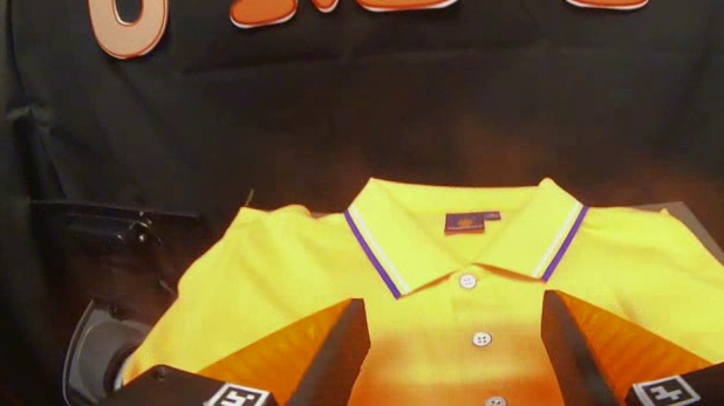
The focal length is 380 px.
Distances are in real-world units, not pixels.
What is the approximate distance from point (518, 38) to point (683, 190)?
0.525 m

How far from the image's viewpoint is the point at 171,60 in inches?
24.51

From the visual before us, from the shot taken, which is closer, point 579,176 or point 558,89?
point 558,89

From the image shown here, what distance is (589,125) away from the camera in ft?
1.789

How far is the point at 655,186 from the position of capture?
58.8 cm

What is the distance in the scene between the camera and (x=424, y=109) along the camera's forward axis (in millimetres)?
589

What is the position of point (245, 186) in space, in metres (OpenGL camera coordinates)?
(-0.247, 0.031, -0.769)

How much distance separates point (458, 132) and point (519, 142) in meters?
0.108

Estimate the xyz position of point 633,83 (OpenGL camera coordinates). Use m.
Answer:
(0.445, 0.218, -0.478)

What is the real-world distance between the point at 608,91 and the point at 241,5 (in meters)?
0.646

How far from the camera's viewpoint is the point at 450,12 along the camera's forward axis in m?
0.478

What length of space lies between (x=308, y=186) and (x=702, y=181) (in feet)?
2.713

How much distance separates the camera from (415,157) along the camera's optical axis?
64.7 cm

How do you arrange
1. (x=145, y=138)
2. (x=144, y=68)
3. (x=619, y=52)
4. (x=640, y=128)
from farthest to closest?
(x=145, y=138)
(x=144, y=68)
(x=640, y=128)
(x=619, y=52)

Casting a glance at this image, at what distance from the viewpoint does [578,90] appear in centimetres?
51.2

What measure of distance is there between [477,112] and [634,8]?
1.115ft

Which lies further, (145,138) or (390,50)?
(145,138)

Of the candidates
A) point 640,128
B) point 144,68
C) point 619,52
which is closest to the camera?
point 619,52

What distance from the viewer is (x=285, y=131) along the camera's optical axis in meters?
0.667

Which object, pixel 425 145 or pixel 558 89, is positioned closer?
pixel 558 89

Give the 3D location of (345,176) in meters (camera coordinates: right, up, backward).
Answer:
(-0.032, 0.056, -0.700)

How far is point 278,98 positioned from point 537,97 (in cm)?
44.1

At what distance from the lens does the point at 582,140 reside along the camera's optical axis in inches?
22.26
